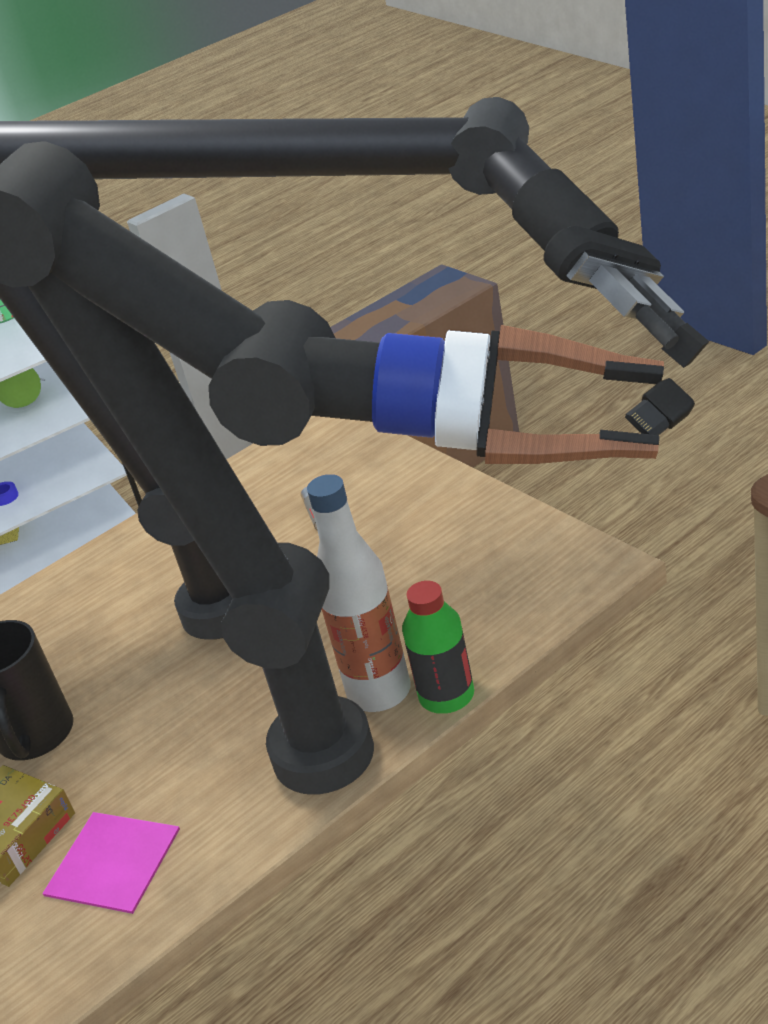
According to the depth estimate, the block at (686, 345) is 38.4 inches from the camera.
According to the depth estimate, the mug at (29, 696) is 45.3 inches from the camera.
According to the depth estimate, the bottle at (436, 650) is 42.8 inches from the camera.
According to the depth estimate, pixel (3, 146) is 40.5 inches from the camera.
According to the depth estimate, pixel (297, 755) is 42.4 inches from the camera.
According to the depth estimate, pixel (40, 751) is 46.6 inches from the camera.
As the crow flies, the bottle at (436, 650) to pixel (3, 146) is 21.3 inches.
